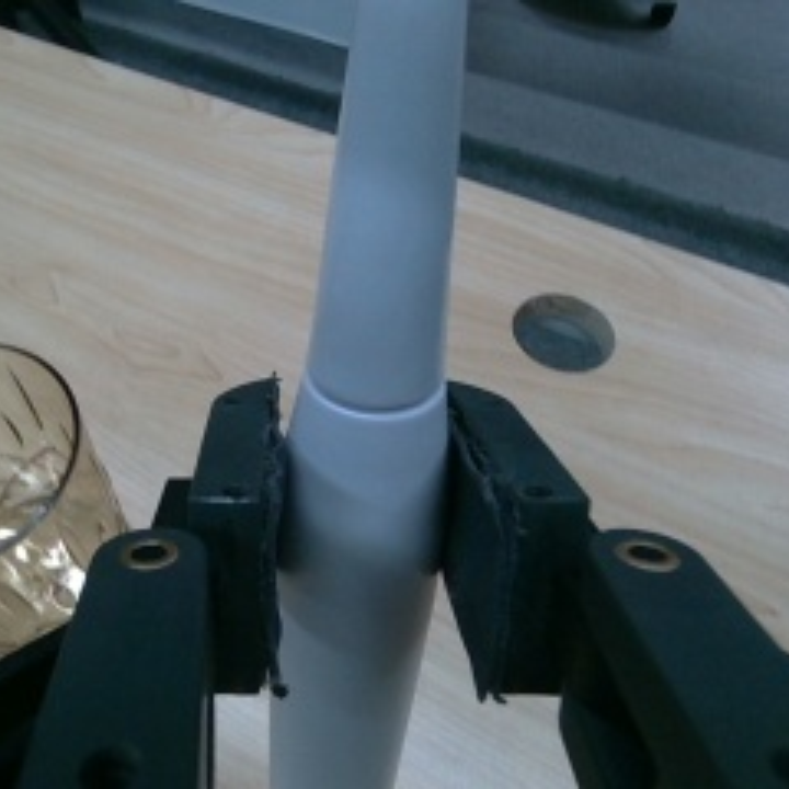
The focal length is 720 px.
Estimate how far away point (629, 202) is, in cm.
125.5
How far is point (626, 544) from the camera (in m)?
0.071
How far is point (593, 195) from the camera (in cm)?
126.8
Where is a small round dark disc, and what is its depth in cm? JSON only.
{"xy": [560, 333], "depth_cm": 35.2}
